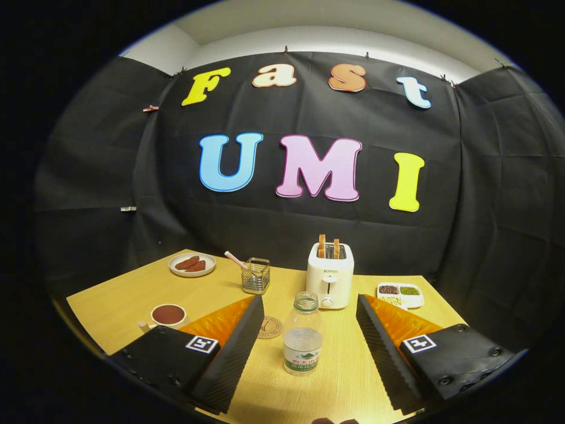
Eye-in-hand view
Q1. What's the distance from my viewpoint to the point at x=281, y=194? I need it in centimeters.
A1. Around 80.0cm.

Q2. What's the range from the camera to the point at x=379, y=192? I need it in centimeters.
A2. Around 72.6cm.

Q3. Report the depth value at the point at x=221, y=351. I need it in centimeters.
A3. Around 6.5cm.

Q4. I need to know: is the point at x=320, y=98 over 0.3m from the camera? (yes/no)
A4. Yes.

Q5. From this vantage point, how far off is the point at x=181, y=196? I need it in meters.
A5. Around 0.906m.

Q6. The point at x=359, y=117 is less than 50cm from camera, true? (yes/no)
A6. No.

